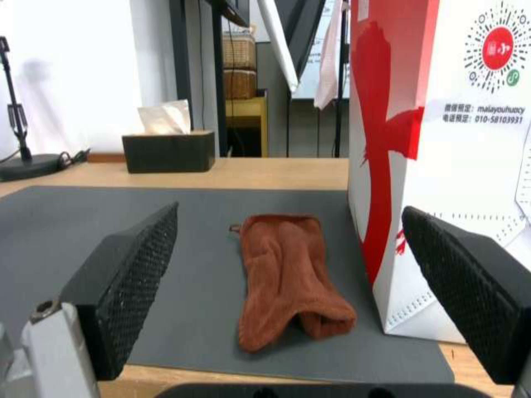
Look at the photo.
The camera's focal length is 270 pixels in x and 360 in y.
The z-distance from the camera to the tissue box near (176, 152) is 0.75m.
